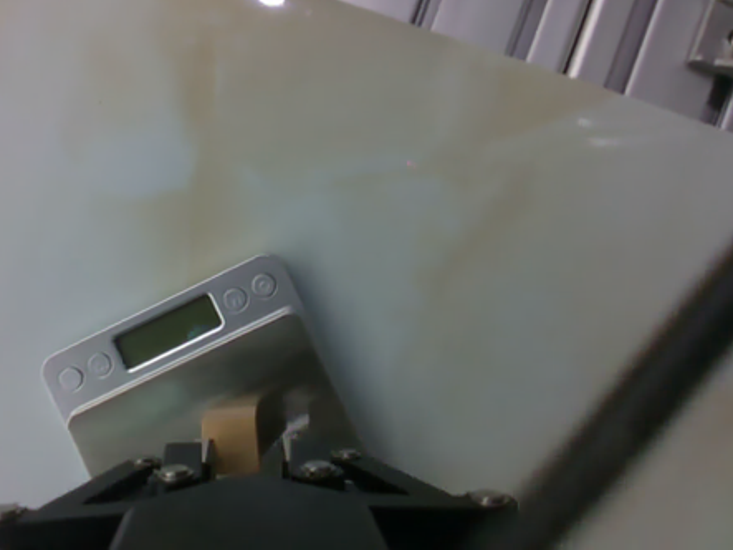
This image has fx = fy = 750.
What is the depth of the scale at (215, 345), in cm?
28.8
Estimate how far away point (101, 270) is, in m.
0.304
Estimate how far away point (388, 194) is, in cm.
29.9
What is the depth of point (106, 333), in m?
0.293
